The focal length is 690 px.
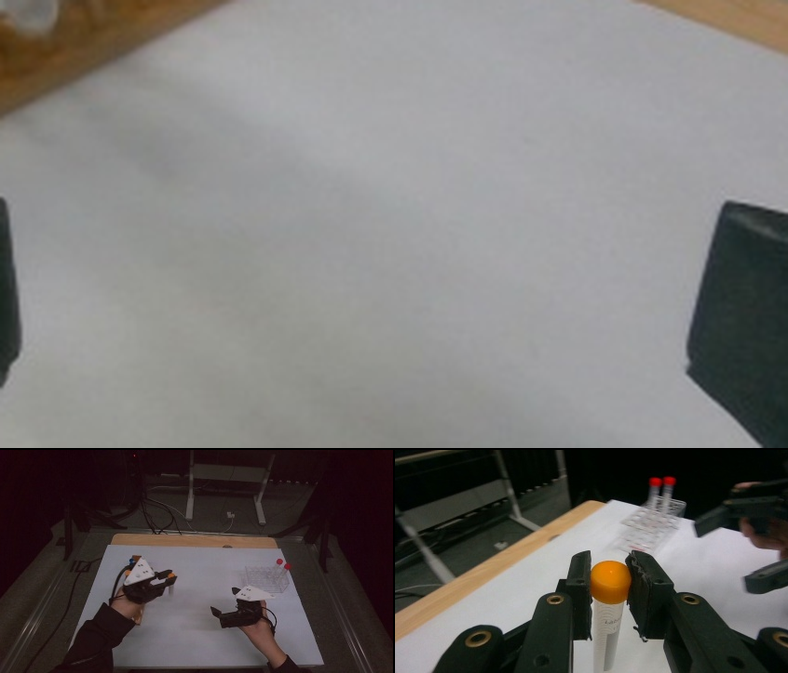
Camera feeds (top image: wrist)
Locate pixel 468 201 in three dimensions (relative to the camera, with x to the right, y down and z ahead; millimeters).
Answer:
(31, -10, 306)

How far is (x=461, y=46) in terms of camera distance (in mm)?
382

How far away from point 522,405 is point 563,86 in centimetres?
18.0

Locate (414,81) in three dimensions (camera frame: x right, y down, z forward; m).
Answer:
(0.010, -0.074, 0.359)

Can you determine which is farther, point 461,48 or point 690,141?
point 461,48

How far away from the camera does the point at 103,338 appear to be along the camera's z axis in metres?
0.244

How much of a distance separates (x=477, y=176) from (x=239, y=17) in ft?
0.568

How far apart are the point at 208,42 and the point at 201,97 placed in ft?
0.159

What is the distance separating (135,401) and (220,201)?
3.78 inches

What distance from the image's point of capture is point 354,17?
0.394 m

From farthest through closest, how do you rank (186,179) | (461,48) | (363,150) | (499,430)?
(461,48) → (363,150) → (186,179) → (499,430)

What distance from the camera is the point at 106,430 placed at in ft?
0.729

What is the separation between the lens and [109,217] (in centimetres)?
28.0

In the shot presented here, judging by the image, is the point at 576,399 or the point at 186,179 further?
the point at 186,179

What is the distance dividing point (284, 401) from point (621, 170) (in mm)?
185

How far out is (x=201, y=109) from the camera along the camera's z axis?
0.331 meters

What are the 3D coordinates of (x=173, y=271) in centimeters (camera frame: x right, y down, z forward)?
(-8.8, 1.9, 26.6)

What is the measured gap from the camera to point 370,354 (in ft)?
0.829

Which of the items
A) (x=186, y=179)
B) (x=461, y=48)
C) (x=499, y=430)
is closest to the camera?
(x=499, y=430)

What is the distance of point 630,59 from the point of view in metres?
0.384

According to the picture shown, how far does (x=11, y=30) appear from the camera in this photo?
33.8 centimetres

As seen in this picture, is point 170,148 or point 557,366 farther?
point 170,148

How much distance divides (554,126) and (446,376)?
14.9cm
